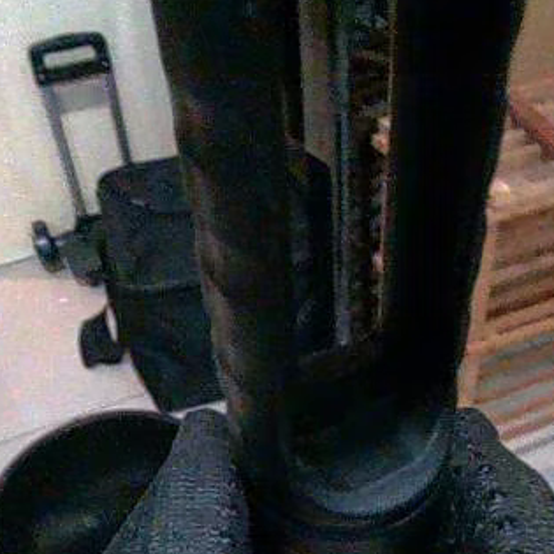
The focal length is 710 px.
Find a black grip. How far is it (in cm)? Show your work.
Pixel: (95, 65)
Endpoints: (32, 64), (108, 49)
Apparent size = √((108 - 32)² + (64 - 49)²) = 77 px
Real size ≈ 14.0 cm
Distance = focal length · real size / apparent size = 710 · 14.0 / 77 = 129.1 cm
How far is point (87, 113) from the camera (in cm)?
139.2
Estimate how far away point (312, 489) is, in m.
0.07
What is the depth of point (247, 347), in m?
0.07
